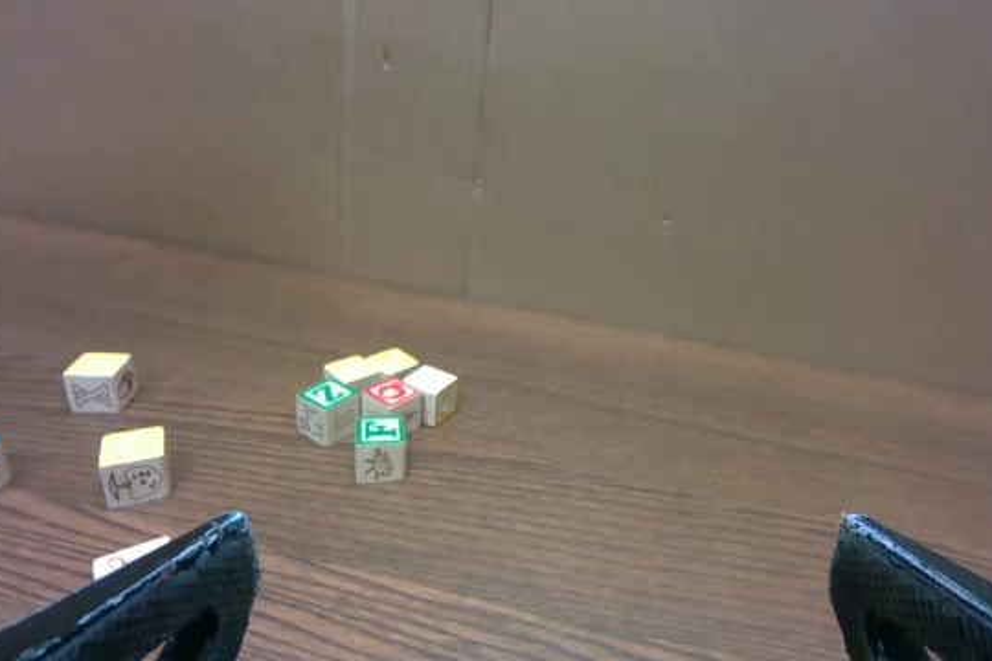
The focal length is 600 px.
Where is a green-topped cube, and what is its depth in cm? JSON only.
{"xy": [381, 447], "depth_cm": 37.0}
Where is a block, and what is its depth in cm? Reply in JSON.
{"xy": [135, 459], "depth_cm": 32.5}
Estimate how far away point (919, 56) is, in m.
0.52
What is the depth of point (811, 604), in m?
0.34
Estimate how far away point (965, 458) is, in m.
0.50
